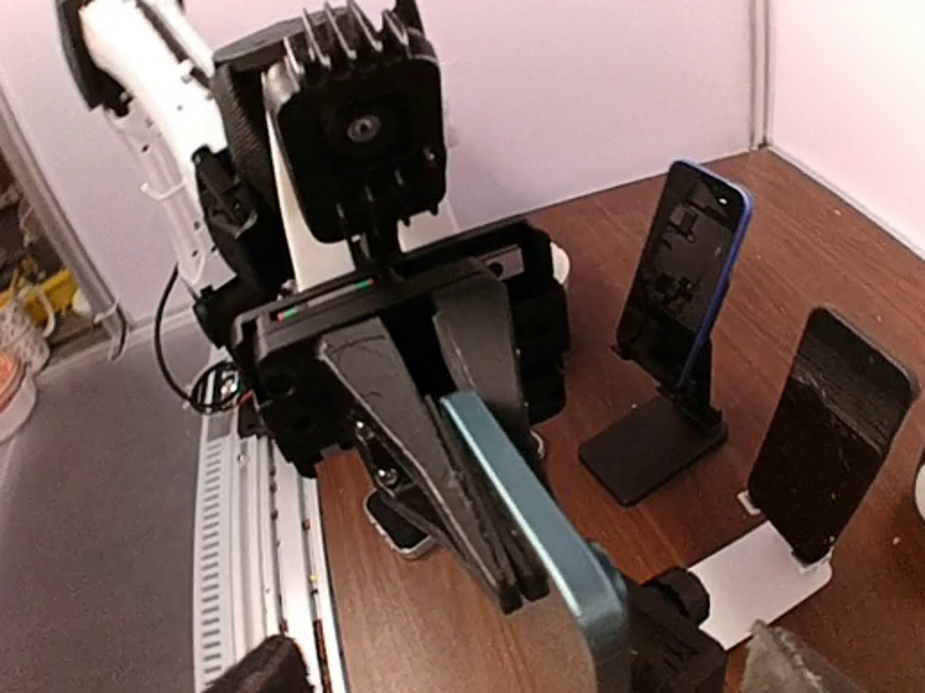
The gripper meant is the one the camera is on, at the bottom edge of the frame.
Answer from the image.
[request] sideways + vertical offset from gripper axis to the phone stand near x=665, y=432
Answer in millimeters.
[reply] 120 mm right, then 176 mm down
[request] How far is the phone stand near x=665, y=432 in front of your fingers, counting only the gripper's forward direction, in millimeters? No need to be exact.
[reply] 361 mm
